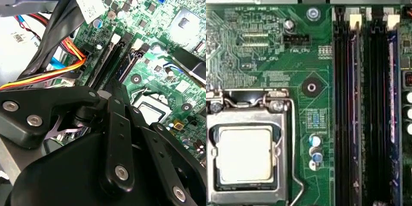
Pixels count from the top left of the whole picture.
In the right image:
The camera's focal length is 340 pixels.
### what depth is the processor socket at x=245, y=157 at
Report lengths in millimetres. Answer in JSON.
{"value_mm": 200}

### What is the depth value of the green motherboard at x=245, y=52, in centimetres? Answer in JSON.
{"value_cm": 20.5}

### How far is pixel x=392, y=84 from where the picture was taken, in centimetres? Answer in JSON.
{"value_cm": 18.2}

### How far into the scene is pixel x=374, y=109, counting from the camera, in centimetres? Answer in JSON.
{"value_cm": 19.4}

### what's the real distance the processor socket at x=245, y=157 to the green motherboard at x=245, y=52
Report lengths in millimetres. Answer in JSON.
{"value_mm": 61}

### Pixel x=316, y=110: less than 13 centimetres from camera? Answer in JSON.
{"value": false}

